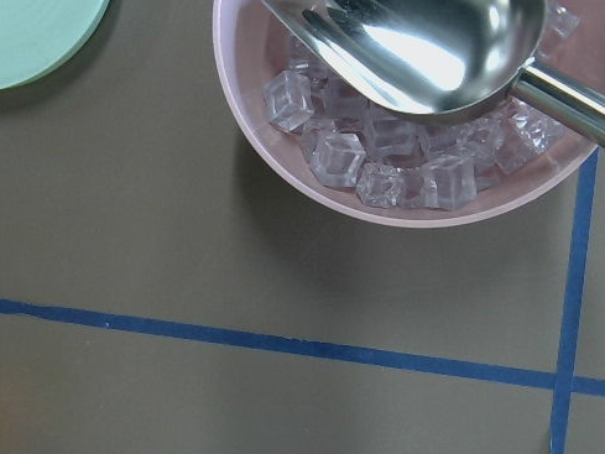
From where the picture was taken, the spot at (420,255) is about 35.4 cm away.
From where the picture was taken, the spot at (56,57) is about 38.2 cm away.
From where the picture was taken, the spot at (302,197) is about 36.6 cm away.
